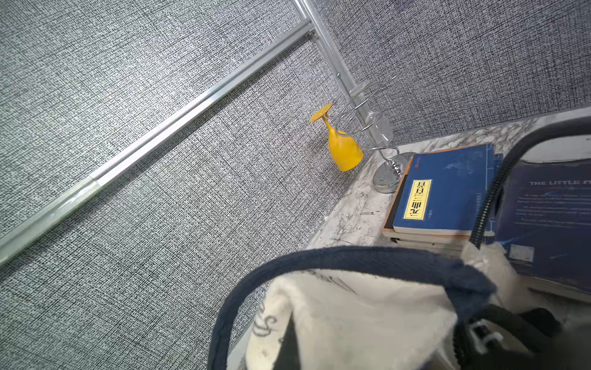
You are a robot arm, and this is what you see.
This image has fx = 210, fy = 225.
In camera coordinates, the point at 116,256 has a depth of 0.443 m.
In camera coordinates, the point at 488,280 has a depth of 0.074 m.
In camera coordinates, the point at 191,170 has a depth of 0.523 m.
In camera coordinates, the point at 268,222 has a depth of 0.626 m.
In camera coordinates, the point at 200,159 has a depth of 0.534 m.
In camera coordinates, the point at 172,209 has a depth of 0.500 m.
